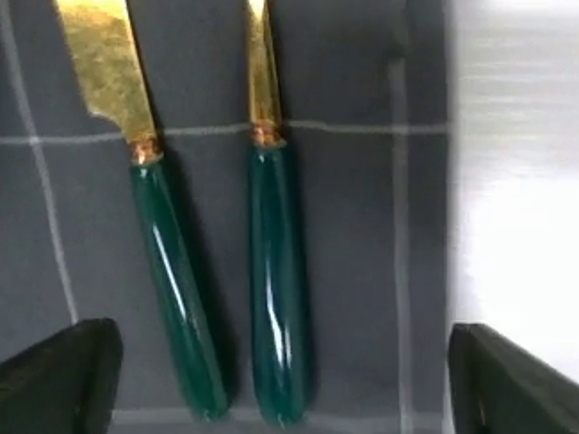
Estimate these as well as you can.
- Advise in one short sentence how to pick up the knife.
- Grip it by its smooth green handle and keep clear of the blade.
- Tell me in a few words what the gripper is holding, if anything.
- Nothing
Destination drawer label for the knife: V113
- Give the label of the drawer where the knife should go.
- The knife should go in drawer V113.
- Where along the depth axis is the knife seen at <123, 120>, counting from the camera?
- 7in
- Estimate depth: the spot seen at <266, 150>.
- 7in
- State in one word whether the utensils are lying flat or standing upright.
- Flat
